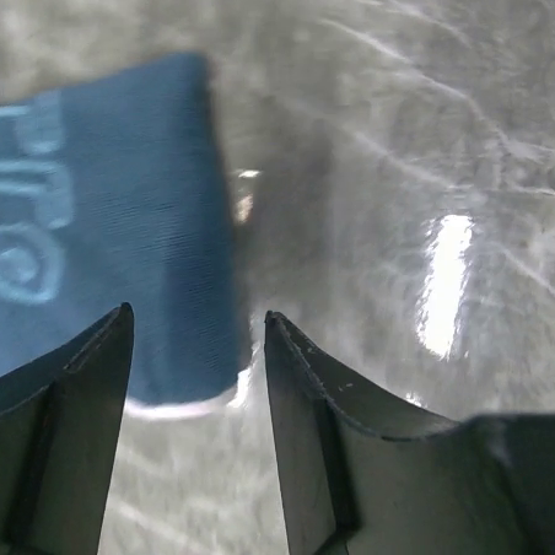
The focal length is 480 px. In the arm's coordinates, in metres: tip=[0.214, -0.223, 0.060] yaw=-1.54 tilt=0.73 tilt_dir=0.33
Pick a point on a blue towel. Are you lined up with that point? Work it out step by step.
Blue towel: at (93, 177)
Where the gripper would land if lowered straight down: (233, 287)
Error right in the image ≈ -0.054 m
Error up in the image ≈ 0.043 m
Image right, in the arm's axes = (cos(yaw), sin(yaw)) = (cos(-1.54), sin(-1.54)) = (0.031, -1.000)
Image up, in the arm's axes = (-sin(yaw), cos(yaw)) = (1.000, 0.031)
Move = error right · image right + error up · image up = -0.054 · (0.031, -1.000) + 0.043 · (1.000, 0.031) = (0.041, 0.055) m
Target = tip + move = (0.214, -0.223) + (0.041, 0.055) = (0.255, -0.168) m
Length of the move = √(0.041² + 0.055²) = 0.069 m
Lined up (within 0.02 m)? 0.069 ≥ 0.02, so no
